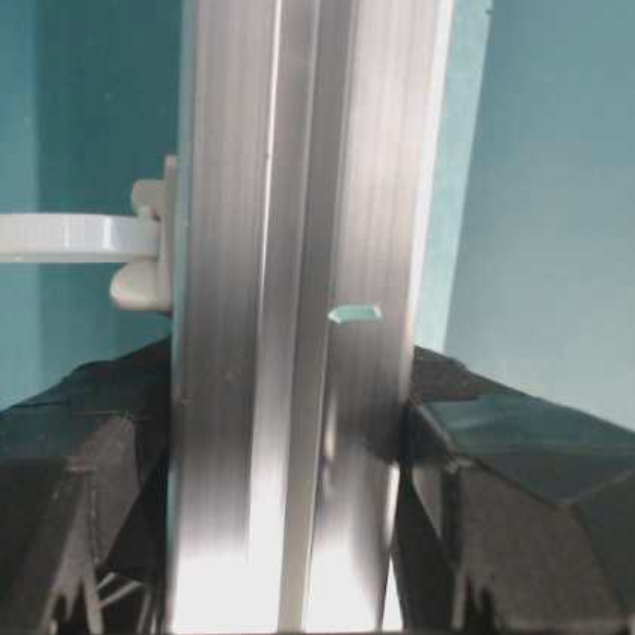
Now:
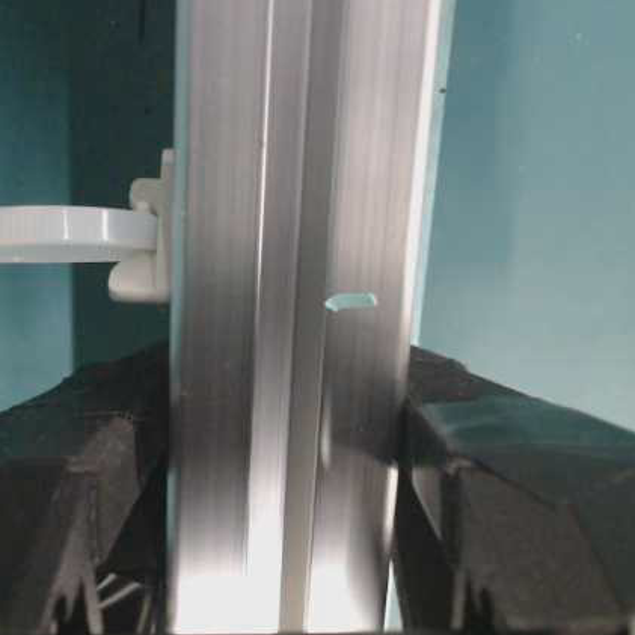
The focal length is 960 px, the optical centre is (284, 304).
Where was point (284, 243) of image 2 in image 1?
moved
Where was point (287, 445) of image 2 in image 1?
moved
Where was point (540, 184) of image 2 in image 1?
[576, 91]
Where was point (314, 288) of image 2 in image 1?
moved
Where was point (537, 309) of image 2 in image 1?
[569, 197]
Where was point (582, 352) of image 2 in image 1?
[604, 233]
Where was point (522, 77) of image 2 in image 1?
[565, 1]
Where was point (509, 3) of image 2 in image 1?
out of view
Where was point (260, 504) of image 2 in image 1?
moved
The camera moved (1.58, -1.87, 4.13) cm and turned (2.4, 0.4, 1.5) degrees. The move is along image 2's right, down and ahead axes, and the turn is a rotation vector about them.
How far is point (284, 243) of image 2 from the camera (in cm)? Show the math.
Same point in image 1: it moved, so can't triangulate
Depth by eye ≈ 11.3 cm
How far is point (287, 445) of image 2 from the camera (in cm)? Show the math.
Same point in image 1: it moved, so can't triangulate
Depth by eye ≈ 11.9 cm
